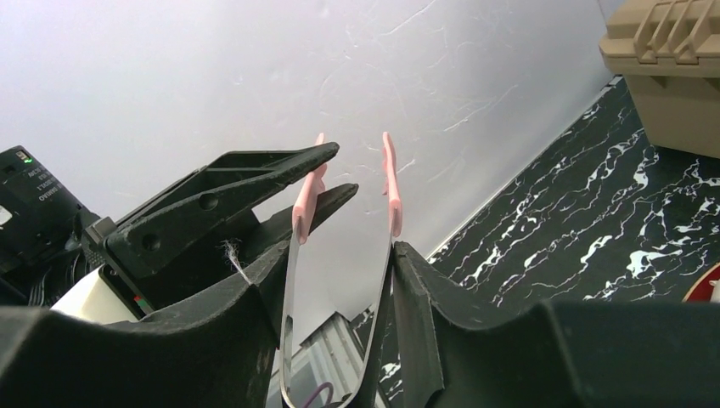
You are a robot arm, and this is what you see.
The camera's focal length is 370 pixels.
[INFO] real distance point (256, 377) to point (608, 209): 554 millimeters
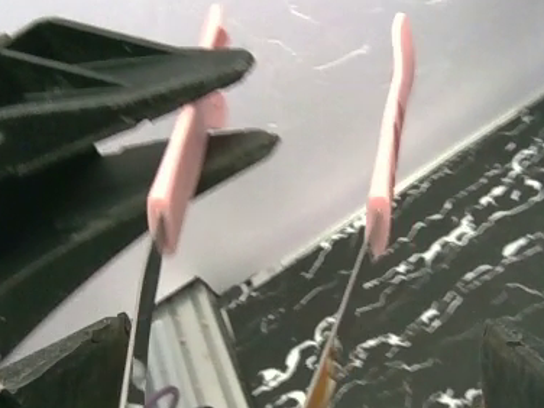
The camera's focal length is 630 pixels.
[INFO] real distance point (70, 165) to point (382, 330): 402 millimeters
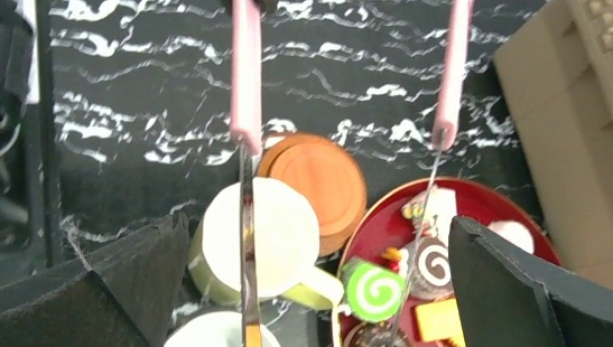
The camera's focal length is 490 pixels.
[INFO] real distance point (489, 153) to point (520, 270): 532 millimeters
